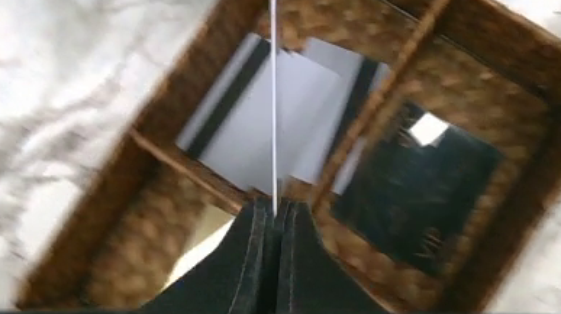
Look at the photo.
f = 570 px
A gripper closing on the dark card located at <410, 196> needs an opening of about 71 mm.
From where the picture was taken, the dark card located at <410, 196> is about 341 mm away.
